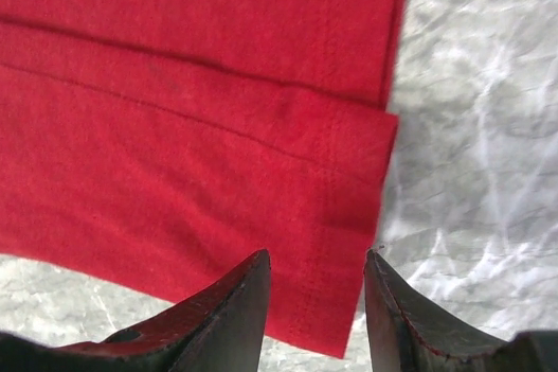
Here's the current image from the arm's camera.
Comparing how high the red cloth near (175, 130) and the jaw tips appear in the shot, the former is higher.
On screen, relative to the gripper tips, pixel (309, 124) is higher.
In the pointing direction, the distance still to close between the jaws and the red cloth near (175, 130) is 47 mm.
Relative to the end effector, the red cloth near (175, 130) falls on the left.
